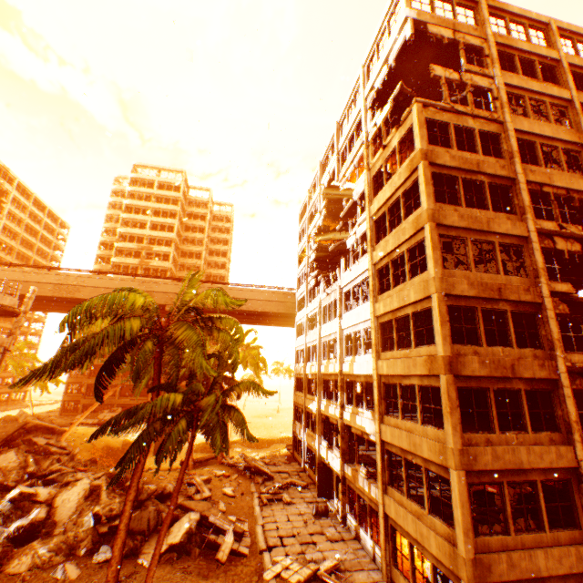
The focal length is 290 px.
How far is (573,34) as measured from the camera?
1838cm

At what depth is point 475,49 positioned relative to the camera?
52.5 ft

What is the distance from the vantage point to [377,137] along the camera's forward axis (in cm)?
1950

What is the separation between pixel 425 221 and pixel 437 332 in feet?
15.1

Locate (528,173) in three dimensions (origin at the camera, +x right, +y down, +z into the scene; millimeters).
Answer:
(11359, -5647, 13953)

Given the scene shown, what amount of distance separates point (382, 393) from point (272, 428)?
37.9 m

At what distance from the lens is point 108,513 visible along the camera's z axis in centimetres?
1480

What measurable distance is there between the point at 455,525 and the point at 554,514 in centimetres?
678

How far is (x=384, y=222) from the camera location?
1853 cm

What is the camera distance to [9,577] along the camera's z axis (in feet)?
39.2

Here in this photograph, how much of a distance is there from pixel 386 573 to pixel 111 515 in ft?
43.3

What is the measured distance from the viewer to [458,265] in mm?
17031

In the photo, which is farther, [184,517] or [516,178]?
[184,517]

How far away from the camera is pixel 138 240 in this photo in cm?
5847

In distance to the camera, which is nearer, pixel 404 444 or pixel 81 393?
pixel 404 444

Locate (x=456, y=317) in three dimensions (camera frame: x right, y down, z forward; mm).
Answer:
(9429, 1481, 16625)

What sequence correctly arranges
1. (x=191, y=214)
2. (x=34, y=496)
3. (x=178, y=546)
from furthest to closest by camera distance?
1. (x=191, y=214)
2. (x=34, y=496)
3. (x=178, y=546)

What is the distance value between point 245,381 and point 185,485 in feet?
48.8

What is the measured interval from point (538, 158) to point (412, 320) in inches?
428

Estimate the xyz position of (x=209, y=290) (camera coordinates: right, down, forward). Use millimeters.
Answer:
(-3098, -51, 10953)

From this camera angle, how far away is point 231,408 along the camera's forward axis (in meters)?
10.6

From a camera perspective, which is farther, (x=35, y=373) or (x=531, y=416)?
(x=531, y=416)

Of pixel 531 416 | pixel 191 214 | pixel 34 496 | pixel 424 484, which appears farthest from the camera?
pixel 191 214
